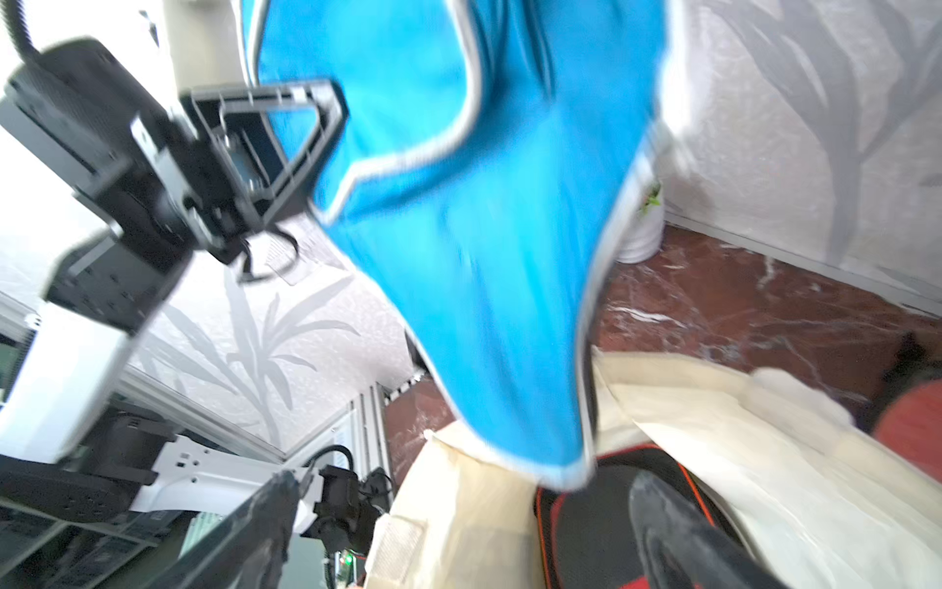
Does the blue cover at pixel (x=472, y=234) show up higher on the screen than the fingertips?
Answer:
Yes.
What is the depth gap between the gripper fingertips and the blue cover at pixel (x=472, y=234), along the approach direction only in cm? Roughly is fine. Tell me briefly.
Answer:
About 7 cm along the axis.
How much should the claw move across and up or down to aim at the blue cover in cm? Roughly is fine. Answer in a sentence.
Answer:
The move is 0 cm to the right and 5 cm up.
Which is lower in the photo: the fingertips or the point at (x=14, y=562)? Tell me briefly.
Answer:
In the photo, the point at (x=14, y=562) appears lower than the fingertips.
